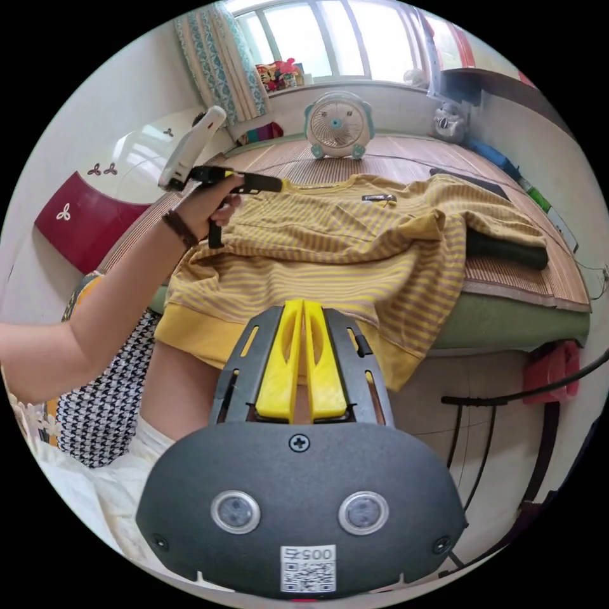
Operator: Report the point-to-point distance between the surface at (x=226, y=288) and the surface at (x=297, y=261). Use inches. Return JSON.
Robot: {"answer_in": 7.4}
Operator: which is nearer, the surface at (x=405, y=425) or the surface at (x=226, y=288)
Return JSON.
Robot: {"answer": "surface at (x=226, y=288)"}
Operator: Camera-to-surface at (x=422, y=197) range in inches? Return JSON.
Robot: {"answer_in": 15.2}
